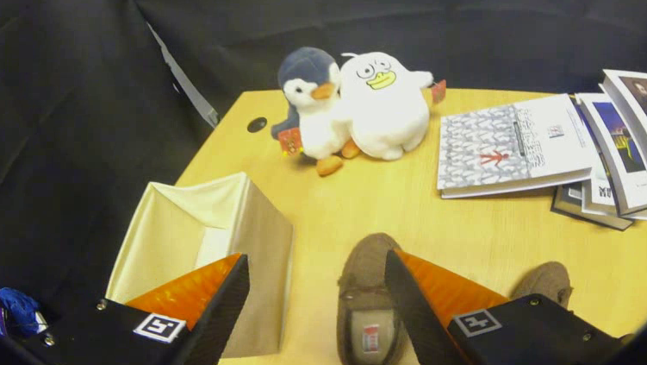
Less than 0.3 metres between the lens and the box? no
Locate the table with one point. (515, 237)
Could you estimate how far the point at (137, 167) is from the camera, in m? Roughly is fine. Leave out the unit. 0.86
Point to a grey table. no grey table visible
